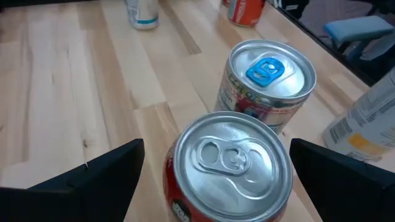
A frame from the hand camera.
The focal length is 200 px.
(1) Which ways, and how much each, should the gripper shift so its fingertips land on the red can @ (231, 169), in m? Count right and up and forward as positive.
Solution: [0.005, -0.001, -0.019]
